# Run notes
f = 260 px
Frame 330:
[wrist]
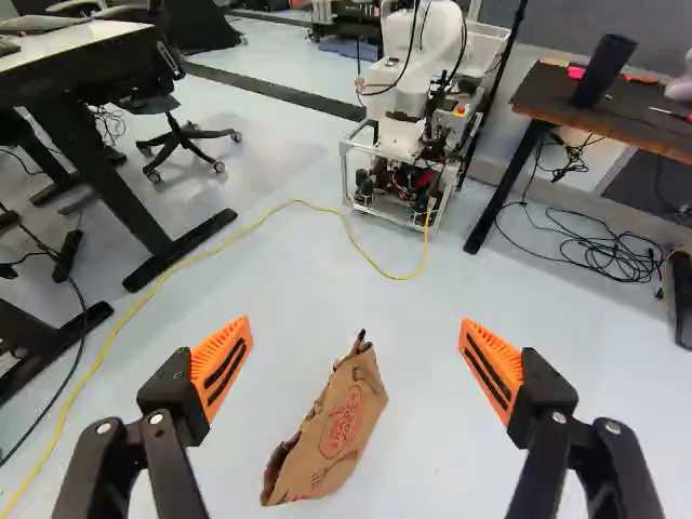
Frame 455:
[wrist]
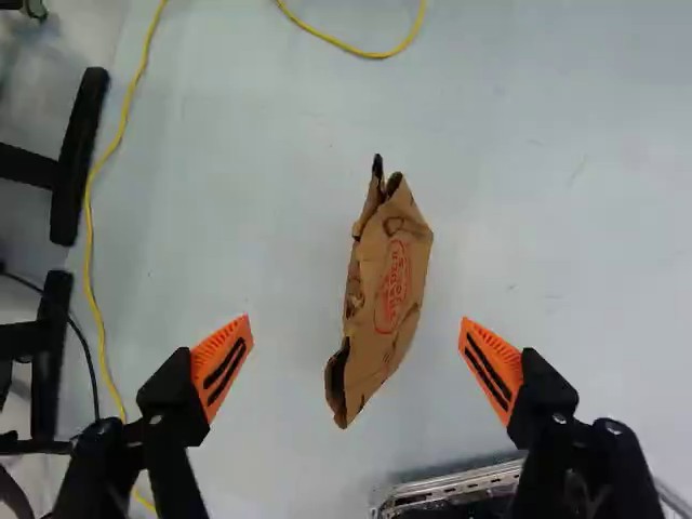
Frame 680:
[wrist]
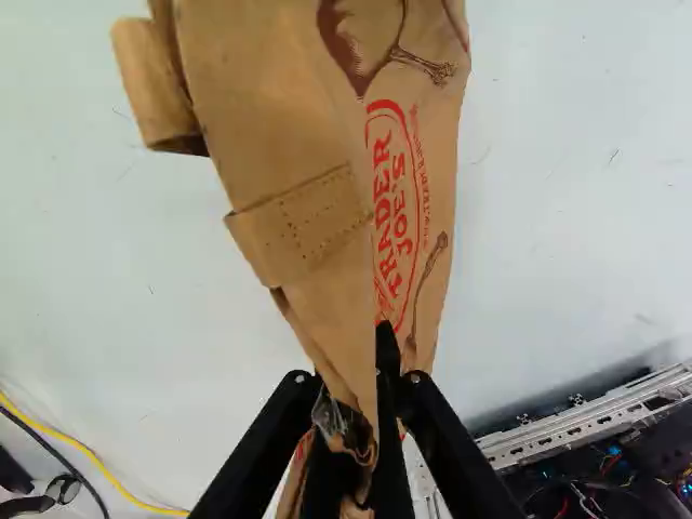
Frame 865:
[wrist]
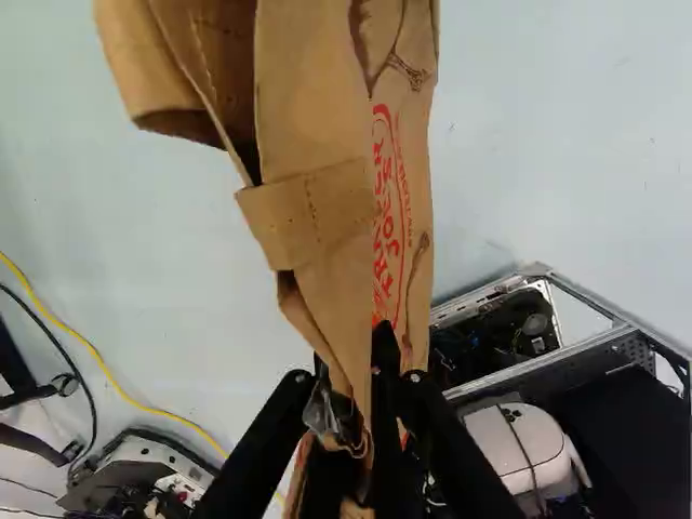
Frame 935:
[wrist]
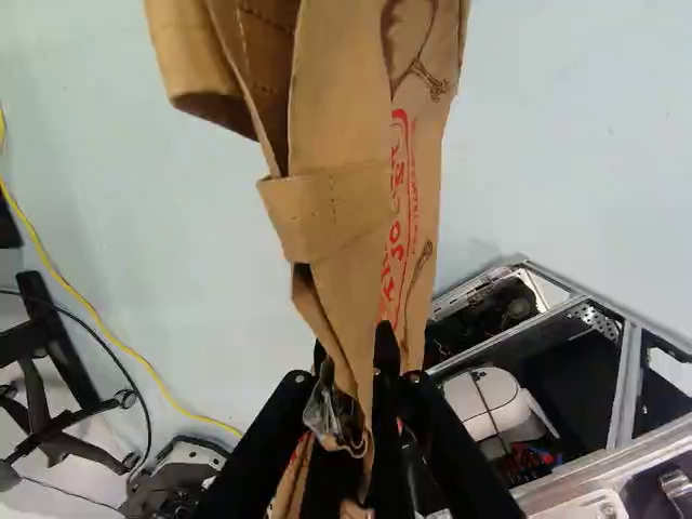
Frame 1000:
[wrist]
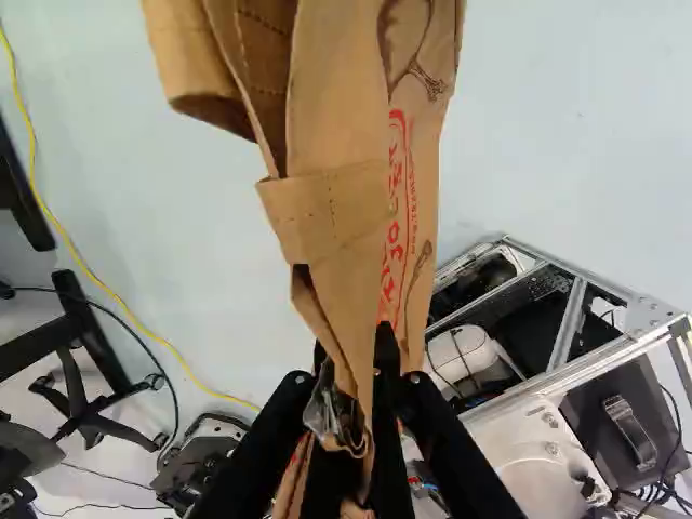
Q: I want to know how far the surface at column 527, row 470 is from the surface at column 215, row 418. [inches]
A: 47.1 inches
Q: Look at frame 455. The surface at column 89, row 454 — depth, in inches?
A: 3.5 inches
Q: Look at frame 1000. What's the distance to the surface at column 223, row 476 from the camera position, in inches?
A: 3.4 inches
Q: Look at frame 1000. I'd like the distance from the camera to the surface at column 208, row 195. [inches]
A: 32.8 inches
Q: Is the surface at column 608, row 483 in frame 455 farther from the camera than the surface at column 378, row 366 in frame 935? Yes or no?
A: No
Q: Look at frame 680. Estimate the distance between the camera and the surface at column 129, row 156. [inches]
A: 13.0 inches
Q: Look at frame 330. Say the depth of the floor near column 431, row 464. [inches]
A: 29.6 inches
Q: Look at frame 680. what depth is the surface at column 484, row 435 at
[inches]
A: 21.3 inches
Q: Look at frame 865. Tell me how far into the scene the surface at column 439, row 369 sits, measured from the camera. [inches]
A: 23.5 inches
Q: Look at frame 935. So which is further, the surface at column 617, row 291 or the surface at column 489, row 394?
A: The surface at column 617, row 291
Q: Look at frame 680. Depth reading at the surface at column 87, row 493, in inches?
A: 26.5 inches
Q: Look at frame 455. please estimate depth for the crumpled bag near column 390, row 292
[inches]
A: 19.2 inches
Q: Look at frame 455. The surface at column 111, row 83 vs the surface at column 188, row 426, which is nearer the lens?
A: The surface at column 188, row 426
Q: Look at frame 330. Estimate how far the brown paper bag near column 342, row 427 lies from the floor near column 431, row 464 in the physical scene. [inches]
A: 12.5 inches
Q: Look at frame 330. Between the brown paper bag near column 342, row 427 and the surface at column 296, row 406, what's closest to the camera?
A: The brown paper bag near column 342, row 427
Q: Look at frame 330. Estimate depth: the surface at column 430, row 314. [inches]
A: 40.8 inches
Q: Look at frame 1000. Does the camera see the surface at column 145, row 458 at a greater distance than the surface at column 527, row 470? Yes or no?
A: Yes
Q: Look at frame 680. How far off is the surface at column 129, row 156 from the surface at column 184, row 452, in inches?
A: 24.8 inches
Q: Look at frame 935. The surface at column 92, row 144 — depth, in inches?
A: 27.9 inches
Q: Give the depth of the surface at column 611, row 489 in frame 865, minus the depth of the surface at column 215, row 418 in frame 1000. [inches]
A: -32.1 inches
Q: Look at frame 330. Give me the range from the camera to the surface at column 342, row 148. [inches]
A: 43.5 inches
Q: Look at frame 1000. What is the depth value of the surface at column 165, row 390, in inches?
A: 44.4 inches
